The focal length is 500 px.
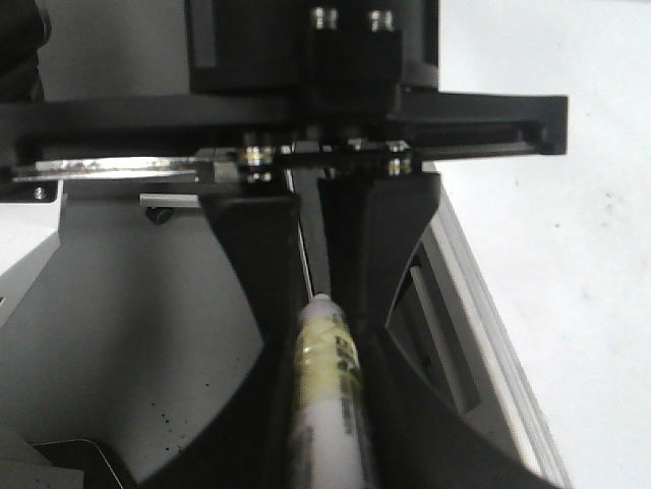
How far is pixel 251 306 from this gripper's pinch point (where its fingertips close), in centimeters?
2.7

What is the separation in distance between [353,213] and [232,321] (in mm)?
1099

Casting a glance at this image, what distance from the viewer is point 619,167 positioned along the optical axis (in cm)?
30.4

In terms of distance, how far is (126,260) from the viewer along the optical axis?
121.3 cm

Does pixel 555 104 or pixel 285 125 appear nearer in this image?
pixel 285 125

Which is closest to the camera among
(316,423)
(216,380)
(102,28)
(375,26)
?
(316,423)

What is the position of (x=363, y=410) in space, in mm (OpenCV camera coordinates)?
(6, 31, 87)

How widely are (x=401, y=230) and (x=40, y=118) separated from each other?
8.8 cm

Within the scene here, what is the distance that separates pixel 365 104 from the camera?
108 millimetres

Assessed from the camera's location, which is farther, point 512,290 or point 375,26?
point 512,290

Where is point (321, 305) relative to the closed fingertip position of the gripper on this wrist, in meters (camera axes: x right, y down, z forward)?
(-0.003, -0.014, 0.008)

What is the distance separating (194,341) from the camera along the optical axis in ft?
3.722

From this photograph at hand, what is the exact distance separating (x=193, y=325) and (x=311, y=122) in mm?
1113

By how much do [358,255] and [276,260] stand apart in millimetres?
24

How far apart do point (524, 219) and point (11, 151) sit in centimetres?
28.4

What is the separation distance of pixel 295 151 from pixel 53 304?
1158 mm

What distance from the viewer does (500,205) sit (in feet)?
1.084

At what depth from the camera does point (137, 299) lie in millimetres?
1163

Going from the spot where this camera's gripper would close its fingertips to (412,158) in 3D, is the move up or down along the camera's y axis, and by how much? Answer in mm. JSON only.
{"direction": "up", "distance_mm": 51}

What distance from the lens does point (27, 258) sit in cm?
37.4

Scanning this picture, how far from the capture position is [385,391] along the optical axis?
8.6 cm

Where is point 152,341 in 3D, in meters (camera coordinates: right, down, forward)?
(-0.394, 0.239, 1.111)

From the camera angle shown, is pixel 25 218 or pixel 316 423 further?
pixel 25 218

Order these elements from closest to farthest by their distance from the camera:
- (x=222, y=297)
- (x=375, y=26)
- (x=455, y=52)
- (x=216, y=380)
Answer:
(x=375, y=26) < (x=455, y=52) < (x=216, y=380) < (x=222, y=297)

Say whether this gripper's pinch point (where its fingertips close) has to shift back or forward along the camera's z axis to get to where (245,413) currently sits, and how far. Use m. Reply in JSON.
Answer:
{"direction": "back", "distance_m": 0.037}

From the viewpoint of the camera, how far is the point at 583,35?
0.356 meters

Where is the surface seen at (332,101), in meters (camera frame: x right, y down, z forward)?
(0.000, -0.028, 0.106)
